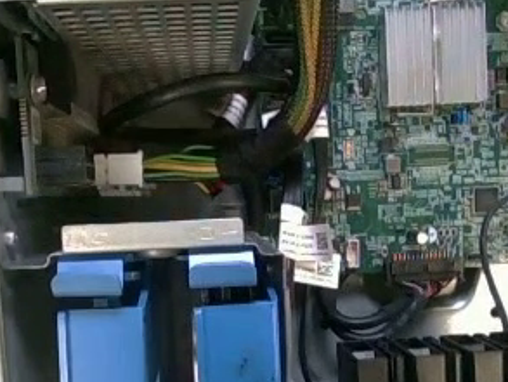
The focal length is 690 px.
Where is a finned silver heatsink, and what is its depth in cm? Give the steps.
Location: (436, 40)
Edge pixels: (433, 1), (438, 104)
Size in the image = sqrt((438 - 433)^2 + (104 - 1)^2) = 103 px
True size ≈ 4.4 cm
Depth = focal length * true size / size in the image = 690 * 4.4 / 103 = 29.5 cm
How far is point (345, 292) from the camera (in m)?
0.317
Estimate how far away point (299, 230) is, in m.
0.247
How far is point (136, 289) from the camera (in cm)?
18.1
